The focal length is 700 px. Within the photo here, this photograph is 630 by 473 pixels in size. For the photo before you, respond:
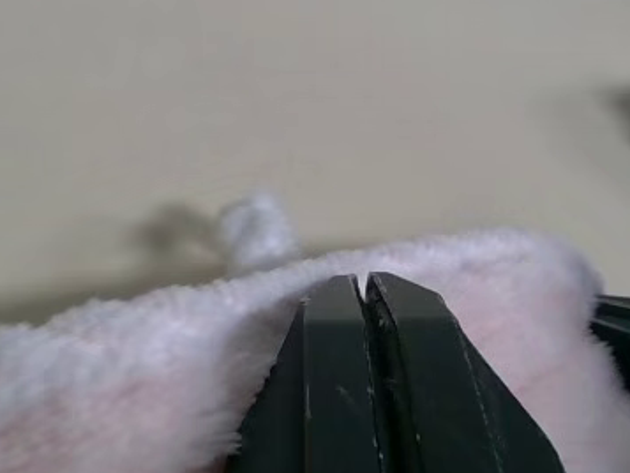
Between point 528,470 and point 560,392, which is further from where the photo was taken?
point 560,392

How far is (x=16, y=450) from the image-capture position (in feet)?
0.211

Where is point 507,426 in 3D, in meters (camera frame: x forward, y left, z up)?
(0.067, -0.019, -0.018)

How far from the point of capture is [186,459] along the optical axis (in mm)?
71

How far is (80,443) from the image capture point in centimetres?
6.7

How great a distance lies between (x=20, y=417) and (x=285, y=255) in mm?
59

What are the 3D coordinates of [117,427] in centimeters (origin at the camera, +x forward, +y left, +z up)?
(7.0, 2.0, -1.9)

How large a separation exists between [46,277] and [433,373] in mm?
62

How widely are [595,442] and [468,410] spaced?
0.064 metres

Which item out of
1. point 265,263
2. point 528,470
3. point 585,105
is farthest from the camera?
point 585,105

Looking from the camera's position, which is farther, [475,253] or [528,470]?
[475,253]

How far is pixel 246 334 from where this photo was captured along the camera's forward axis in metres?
0.088

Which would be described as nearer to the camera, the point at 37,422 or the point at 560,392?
the point at 37,422

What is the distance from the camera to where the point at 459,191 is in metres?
0.196

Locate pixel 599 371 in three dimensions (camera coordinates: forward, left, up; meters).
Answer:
(0.127, -0.052, -0.025)

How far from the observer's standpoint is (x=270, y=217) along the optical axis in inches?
4.95

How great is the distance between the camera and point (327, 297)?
3.55 inches

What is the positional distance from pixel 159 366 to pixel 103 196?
2.12 inches

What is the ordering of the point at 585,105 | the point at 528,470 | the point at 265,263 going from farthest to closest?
the point at 585,105 → the point at 265,263 → the point at 528,470

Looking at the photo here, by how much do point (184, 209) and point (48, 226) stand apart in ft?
0.087

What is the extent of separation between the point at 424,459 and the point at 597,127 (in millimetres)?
281

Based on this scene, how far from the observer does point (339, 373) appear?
0.071 m

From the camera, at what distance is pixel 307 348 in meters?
0.074
